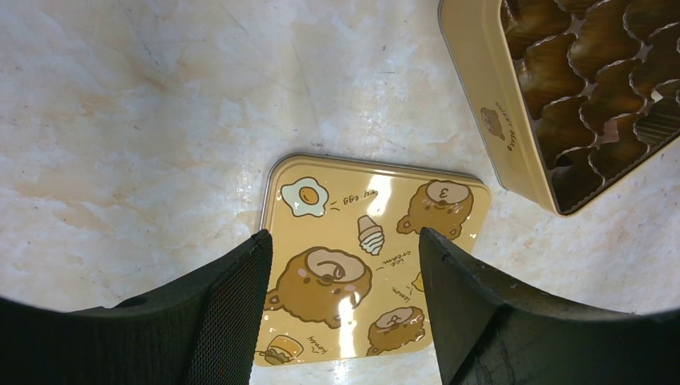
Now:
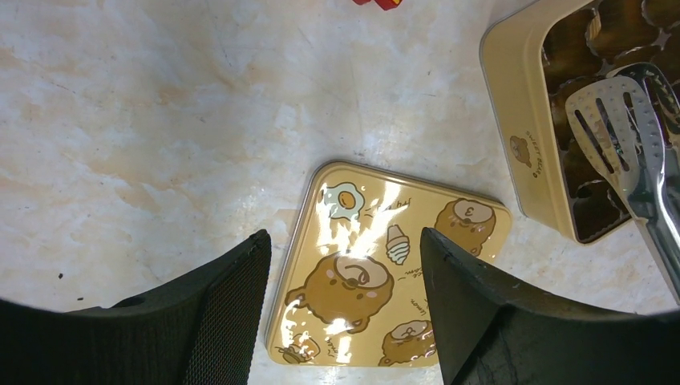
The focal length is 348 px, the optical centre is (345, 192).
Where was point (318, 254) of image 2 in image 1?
[287, 254]
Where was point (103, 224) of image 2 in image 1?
[48, 249]
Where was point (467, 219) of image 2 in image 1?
[443, 201]
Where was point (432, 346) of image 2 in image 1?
[420, 331]
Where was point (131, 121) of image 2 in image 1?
[55, 137]
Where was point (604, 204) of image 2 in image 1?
[585, 172]
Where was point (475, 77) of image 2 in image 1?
[436, 47]
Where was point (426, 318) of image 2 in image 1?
[411, 305]
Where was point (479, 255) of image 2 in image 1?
[460, 237]
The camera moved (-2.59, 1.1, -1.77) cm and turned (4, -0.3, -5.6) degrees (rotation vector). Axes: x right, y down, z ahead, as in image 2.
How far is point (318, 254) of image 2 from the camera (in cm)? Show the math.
Match in image 1: (287, 254)
Lens distortion: small
Without the rotation = (287, 254) rotated by (-4, 0.3, 5.6) degrees = (281, 273)
Disparity in x = 281 − 318 = -37 px
Pixels from centre = 281 − 345 = -64 px
Depth = (focal length × move right − pixels from centre × move ahead) ÷ disparity = (348 × (-2.59) − (-64) × (-1.77)) ÷ (-37) = (-901.32 − 113.28) ÷ (-37) = -1014.6 ÷ (-37) = 27.4 cm
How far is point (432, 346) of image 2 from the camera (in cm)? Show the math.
Match in image 1: (420, 331)
Lens distortion: small
Without the rotation = (420, 331) rotated by (-4, 0.3, 5.6) degrees = (409, 367)
Disparity in x = 409 − 432 = -23 px
Pixels from centre = 409 − 345 = 64 px
Depth = (focal length × move right − pixels from centre × move ahead) ÷ disparity = (348 × (-2.59) − 64 × (-1.77)) ÷ (-23) = (-901.32 − (-113.28)) ÷ (-23) = -788.04 ÷ (-23) = 34.3 cm
